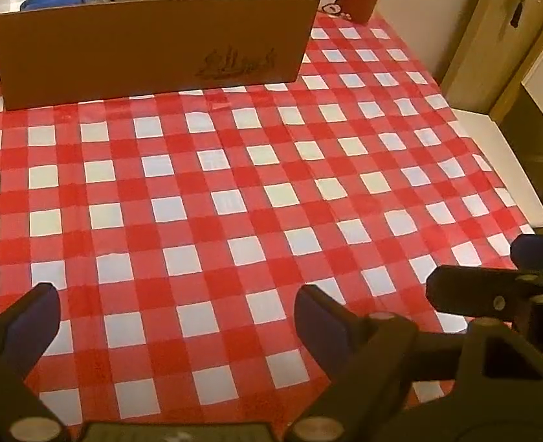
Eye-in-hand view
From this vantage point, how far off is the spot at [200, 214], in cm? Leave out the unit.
42.2
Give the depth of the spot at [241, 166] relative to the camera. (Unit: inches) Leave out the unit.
18.5
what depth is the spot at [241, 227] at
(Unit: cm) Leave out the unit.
42.2
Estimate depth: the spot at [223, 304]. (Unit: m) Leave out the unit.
0.371
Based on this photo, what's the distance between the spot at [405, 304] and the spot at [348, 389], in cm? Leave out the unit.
35.0
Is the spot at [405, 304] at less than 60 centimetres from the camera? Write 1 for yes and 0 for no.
1
